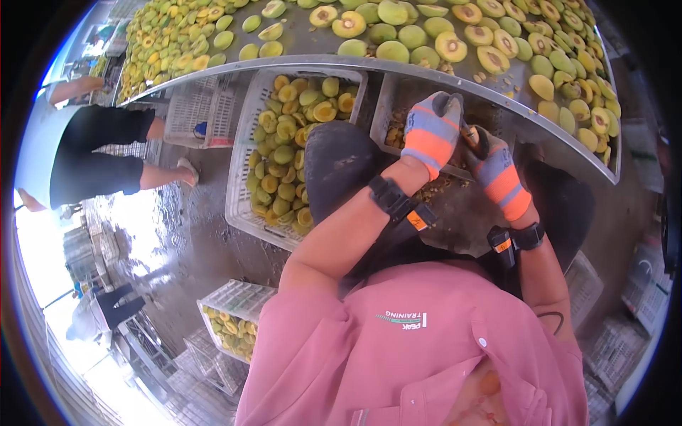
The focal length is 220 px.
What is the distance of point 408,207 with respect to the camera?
0.918ft

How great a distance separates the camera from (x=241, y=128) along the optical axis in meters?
0.58

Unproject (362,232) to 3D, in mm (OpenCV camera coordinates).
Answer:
(22, 9, 294)

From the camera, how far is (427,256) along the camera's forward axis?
37.0 centimetres

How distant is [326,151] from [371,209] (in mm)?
103

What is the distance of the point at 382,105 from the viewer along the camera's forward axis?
0.46 meters

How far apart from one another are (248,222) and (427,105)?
0.65 meters

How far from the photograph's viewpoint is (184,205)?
1.12 m

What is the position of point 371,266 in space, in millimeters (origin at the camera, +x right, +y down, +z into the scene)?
(40, 67, 345)

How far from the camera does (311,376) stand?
144 mm

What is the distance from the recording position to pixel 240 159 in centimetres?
63.6

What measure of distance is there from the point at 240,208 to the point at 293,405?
2.348 ft

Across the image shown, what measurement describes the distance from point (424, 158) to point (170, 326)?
2911 mm

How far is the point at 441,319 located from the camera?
188 mm

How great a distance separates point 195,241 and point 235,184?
2.760 feet

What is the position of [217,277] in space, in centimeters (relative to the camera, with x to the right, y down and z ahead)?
(-81.9, 33.2, 119.2)

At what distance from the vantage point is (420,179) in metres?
0.26
